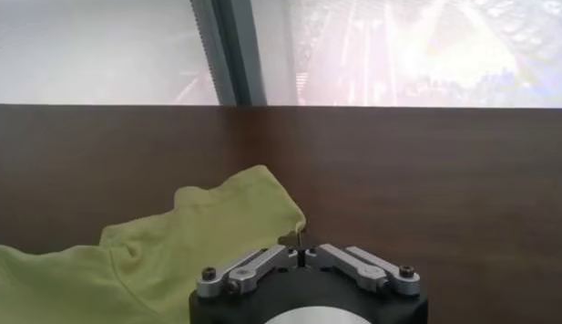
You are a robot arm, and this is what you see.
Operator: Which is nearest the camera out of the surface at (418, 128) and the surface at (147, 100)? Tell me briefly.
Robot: The surface at (418, 128), it seems.
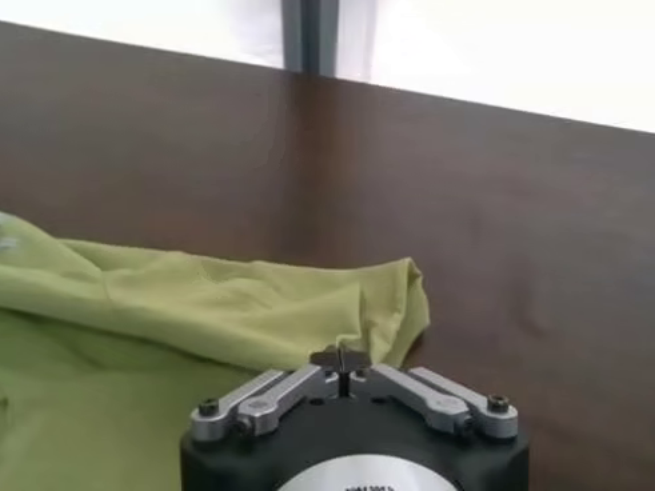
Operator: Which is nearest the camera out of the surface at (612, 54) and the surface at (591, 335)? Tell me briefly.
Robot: The surface at (591, 335), it seems.
